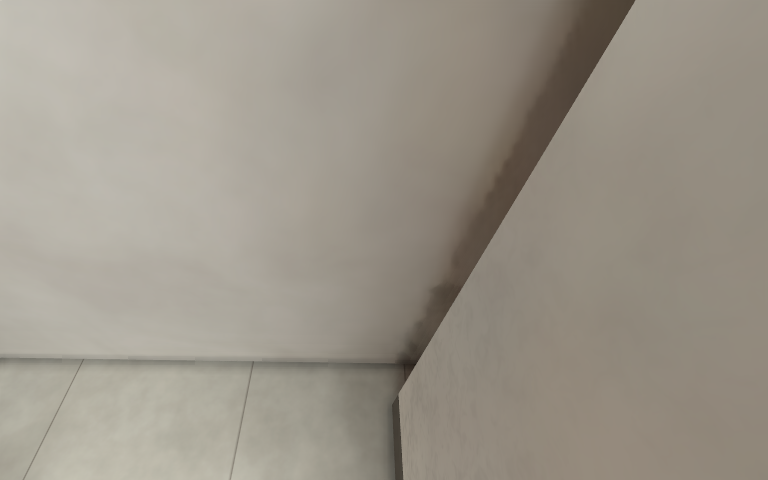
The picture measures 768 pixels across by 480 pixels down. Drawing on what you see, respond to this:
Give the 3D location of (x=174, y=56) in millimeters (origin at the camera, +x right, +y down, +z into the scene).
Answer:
(-237, -208, 400)

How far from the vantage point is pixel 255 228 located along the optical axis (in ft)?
2.082

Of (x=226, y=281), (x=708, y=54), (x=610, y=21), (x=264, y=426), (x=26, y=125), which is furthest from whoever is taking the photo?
(x=264, y=426)

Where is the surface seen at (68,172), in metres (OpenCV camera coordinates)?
(-0.467, -0.100, 0.522)

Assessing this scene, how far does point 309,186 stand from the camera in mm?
560

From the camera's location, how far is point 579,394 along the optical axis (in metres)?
0.288

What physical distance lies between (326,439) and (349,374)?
198 mm

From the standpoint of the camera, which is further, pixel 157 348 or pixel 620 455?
pixel 157 348

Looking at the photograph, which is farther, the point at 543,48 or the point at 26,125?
the point at 26,125

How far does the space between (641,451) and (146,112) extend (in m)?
0.602

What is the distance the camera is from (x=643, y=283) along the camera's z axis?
0.234 meters

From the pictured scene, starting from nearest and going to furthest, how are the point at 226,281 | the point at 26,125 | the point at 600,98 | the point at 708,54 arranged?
1. the point at 708,54
2. the point at 600,98
3. the point at 26,125
4. the point at 226,281

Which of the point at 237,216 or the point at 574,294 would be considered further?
the point at 237,216

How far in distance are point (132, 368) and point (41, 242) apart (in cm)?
60.2

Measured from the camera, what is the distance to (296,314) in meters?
0.899

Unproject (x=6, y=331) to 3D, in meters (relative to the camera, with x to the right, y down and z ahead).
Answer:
(-0.983, 0.238, 0.918)

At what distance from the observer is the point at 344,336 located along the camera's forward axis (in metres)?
1.016

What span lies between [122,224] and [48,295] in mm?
373

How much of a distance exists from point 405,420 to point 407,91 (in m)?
0.808

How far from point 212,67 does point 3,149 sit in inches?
13.53

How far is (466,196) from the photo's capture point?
1.935 feet

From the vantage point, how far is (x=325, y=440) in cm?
103.3

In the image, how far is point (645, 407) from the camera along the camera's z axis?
8.95 inches
